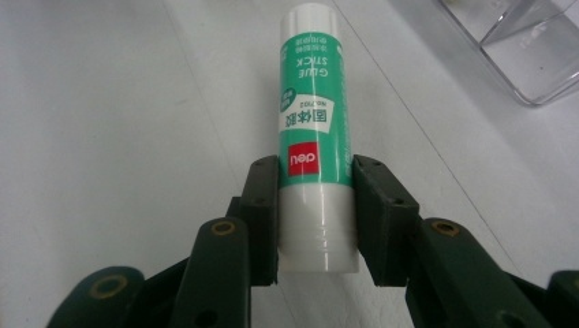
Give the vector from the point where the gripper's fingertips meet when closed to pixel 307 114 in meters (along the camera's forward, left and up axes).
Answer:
(-0.029, 0.004, 0.020)

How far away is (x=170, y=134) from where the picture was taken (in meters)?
0.145

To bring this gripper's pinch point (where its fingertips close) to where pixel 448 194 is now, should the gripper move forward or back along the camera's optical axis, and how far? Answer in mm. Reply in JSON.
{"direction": "forward", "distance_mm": 21}

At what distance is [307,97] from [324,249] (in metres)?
0.042

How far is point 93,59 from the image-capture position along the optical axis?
0.527 ft

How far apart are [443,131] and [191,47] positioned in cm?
13.9

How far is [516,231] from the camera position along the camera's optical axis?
0.128 meters

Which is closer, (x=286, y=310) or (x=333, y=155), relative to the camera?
(x=333, y=155)

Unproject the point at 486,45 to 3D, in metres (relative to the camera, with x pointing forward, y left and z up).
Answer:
(0.161, -0.108, 0.064)

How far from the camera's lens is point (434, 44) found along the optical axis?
6.38 inches

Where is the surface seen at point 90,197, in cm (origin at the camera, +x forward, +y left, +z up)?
(13.5, 9.1, -1.6)

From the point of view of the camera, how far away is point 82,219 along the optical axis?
0.132m

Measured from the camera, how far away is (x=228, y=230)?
2.56 inches

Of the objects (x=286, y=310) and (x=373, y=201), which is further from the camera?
(x=286, y=310)

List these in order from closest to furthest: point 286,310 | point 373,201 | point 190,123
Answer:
point 373,201 → point 286,310 → point 190,123

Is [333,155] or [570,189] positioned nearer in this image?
[333,155]

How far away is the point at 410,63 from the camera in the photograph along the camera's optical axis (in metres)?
0.158

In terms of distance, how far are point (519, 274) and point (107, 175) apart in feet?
0.611

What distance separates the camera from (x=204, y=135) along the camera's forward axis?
145 millimetres

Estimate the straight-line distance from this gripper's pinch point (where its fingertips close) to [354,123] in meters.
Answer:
0.049

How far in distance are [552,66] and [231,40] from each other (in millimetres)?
173

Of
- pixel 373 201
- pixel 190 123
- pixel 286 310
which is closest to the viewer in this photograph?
pixel 373 201

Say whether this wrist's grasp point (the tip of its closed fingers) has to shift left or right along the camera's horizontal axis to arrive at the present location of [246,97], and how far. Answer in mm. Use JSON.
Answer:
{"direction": "left", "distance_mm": 31}

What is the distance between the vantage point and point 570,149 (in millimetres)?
140

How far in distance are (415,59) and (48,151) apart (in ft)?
0.630

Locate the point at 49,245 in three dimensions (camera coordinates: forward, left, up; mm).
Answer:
(128, 104, -36)

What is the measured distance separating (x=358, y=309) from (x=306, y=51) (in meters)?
0.099
